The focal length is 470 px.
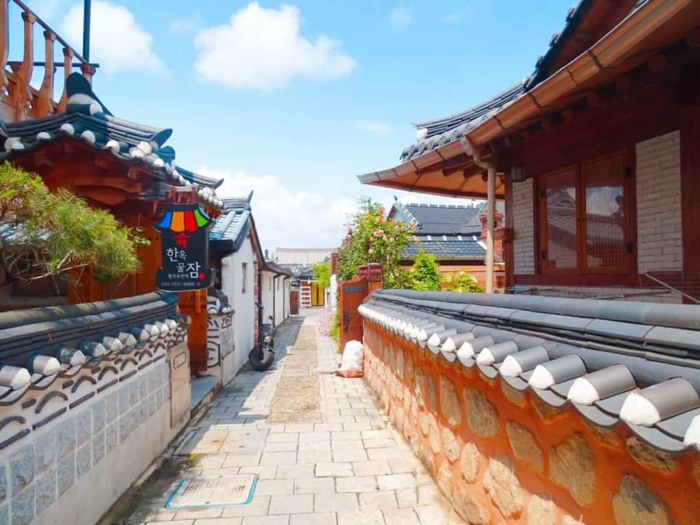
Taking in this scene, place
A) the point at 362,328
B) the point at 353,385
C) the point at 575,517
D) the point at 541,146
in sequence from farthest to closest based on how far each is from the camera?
1. the point at 362,328
2. the point at 353,385
3. the point at 541,146
4. the point at 575,517

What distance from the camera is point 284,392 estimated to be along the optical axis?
27.0ft

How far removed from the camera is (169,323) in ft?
16.6

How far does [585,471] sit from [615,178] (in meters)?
3.49

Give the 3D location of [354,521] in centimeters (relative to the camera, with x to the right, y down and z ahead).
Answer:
(3, 201, 364)

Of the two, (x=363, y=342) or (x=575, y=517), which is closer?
(x=575, y=517)

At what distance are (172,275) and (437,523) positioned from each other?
4.11m

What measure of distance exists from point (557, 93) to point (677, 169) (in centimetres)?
128

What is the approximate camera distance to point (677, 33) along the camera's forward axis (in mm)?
3031

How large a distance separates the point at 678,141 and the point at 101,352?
4.75m

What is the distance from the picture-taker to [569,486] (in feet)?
6.96

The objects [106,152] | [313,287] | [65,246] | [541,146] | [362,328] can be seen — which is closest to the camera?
[65,246]

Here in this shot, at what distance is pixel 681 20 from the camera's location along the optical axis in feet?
9.02

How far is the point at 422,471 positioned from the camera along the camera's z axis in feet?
14.8

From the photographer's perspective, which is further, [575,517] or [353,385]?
[353,385]

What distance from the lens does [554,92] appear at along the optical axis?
144 inches

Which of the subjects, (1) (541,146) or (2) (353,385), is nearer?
(1) (541,146)

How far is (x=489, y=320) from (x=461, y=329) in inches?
12.3

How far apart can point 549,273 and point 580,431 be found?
12.5ft

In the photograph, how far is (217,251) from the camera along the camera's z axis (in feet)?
29.5

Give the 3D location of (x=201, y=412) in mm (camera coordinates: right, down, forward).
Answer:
(-2185, 2205, 6891)

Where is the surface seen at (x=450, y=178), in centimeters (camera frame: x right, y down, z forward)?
(161, -136, 753)

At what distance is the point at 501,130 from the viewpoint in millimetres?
4602
